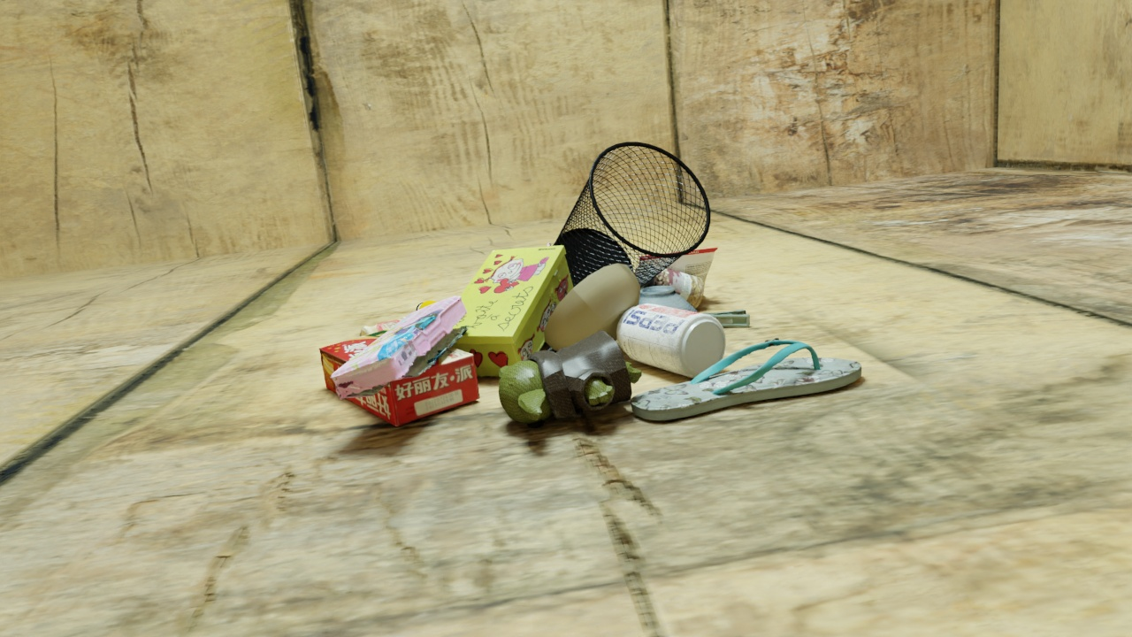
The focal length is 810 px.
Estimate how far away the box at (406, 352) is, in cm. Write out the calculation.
Opposite edges: (331, 377), (465, 312)
True size ≈ 17.2 cm
Size in pixels = √((465 - 331)² + (377 - 312)²) = 149 px
Depth = focal length × true size / size in pixels = 810 × 17.2 / 149 = 93.5 cm
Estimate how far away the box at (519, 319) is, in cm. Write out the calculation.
Opposite edges: (537, 247), (479, 376)
True size ≈ 19.7 cm
Size in pixels = √((537 - 479)² + (376 - 247)²) = 141 px
Depth = focal length × true size / size in pixels = 810 × 19.7 / 141 = 113.2 cm
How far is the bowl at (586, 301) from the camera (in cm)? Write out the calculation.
Opposite edges: (631, 269), (554, 349)
True size ≈ 14.9 cm
Size in pixels = √((631 - 554)² + (349 - 269)²) = 111 px
Depth = focal length × true size / size in pixels = 810 × 14.9 / 111 = 108.7 cm
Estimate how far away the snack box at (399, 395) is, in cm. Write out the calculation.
Opposite edges: (323, 373), (479, 395)
True size ≈ 19.9 cm
Size in pixels = √((479 - 323)² + (395 - 373)²) = 158 px
Depth = focal length × true size / size in pixels = 810 × 19.9 / 158 = 102.0 cm
